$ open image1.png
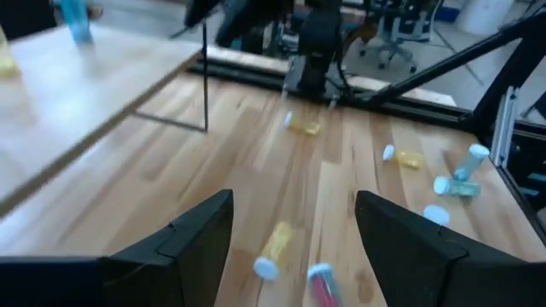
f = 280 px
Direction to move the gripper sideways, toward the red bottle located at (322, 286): right.
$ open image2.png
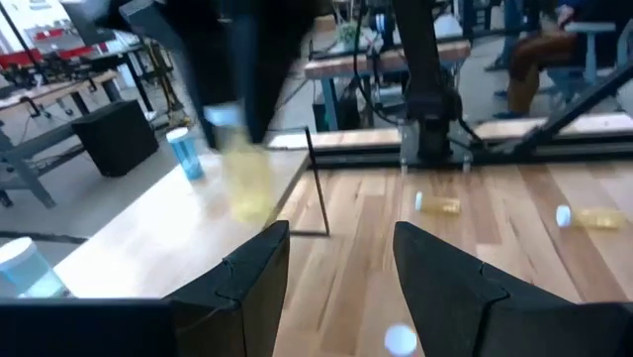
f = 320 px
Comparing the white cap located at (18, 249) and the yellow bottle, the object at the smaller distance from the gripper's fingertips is the white cap.
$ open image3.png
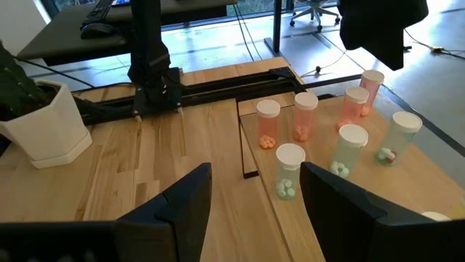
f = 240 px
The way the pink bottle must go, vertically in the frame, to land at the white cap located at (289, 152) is down.
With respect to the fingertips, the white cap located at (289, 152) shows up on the right side of the frame.
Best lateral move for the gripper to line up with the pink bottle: right.
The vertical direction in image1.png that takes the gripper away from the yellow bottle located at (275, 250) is up.
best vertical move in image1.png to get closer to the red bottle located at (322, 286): down
